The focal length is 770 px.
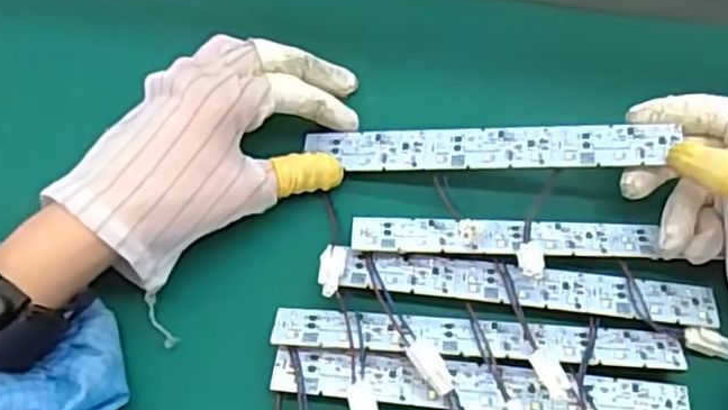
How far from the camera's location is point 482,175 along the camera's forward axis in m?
0.393

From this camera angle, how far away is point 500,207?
0.387 m

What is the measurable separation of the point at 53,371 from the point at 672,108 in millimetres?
312

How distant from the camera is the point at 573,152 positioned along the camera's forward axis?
377 mm

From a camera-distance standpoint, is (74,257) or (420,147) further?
(420,147)

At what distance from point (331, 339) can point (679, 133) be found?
0.199 m

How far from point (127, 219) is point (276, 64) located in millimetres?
112

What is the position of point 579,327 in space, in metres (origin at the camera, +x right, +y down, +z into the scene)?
(0.104, 0.059, 0.360)

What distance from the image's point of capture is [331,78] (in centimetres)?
42.2

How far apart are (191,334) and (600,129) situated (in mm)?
225

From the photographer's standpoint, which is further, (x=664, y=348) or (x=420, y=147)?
(x=420, y=147)

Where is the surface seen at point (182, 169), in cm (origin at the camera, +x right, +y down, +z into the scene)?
(-8.1, -1.6, 35.6)

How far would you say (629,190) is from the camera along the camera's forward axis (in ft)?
1.228

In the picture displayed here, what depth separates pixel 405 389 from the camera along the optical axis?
34.9 cm

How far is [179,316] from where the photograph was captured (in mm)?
374

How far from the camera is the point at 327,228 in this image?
397 mm

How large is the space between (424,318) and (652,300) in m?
0.112

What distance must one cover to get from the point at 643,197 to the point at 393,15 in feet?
0.861

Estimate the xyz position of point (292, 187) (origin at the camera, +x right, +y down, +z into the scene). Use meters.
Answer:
(-0.035, -0.009, 0.385)

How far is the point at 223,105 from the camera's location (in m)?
0.362
